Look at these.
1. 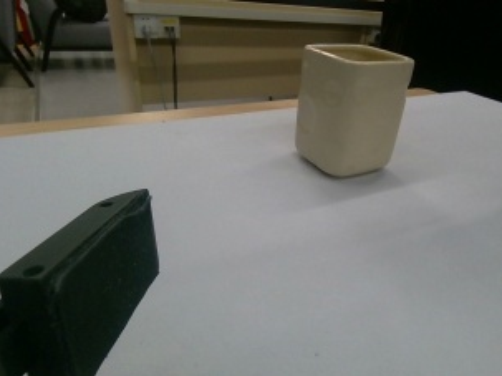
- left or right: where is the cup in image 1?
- Right
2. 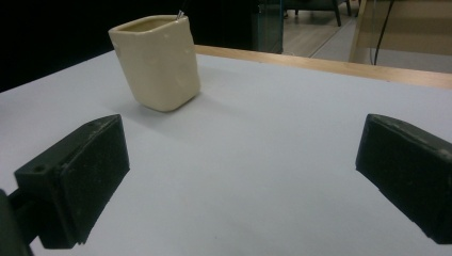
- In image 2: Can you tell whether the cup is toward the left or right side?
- Left
